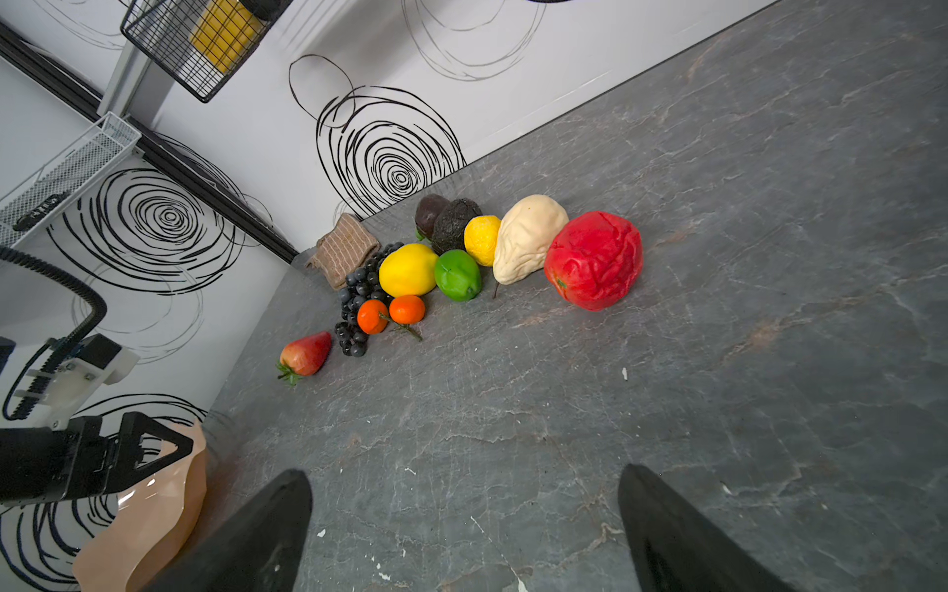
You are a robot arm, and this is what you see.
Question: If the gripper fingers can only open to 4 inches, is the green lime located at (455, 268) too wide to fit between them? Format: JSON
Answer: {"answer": false}

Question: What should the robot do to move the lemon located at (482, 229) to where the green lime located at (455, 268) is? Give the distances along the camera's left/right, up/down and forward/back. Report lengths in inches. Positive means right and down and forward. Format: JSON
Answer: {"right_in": -1.1, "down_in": 1.6, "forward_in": -0.1}

